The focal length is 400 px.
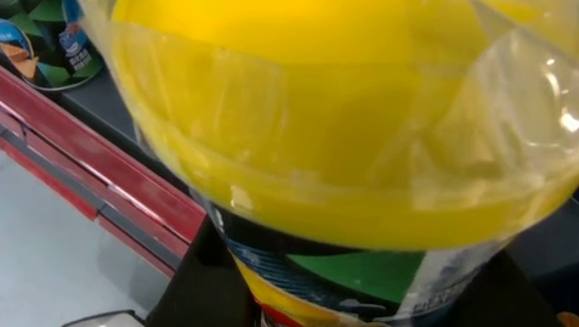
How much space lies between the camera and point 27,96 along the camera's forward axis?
0.338 m

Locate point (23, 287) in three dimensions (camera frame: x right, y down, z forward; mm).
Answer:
(-728, 340, 1121)

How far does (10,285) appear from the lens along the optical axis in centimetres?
112.5

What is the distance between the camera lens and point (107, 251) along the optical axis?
1.133 m

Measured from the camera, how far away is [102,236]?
114.8 cm

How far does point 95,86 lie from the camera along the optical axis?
0.330 metres

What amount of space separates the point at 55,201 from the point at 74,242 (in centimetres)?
14.8

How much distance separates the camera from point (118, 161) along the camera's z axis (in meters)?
0.307

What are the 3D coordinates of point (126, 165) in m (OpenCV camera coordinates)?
(-0.121, 0.002, 0.304)

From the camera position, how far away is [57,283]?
1115 millimetres

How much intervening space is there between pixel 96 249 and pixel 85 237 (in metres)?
0.052

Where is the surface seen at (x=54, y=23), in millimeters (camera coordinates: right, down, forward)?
(-163, -97, 282)

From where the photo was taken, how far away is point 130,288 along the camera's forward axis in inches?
43.04

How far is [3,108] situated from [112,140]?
0.136 m

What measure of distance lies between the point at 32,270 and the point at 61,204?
191mm

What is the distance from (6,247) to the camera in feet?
3.820

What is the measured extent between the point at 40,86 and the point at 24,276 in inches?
40.66
